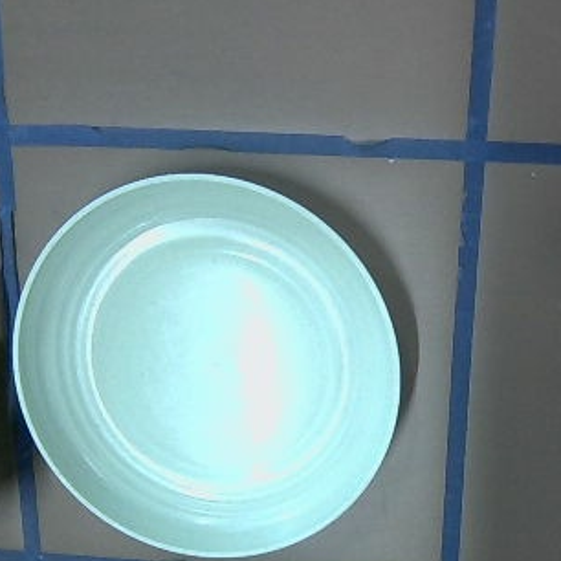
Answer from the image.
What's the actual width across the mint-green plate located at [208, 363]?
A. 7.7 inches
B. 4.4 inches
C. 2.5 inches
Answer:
A
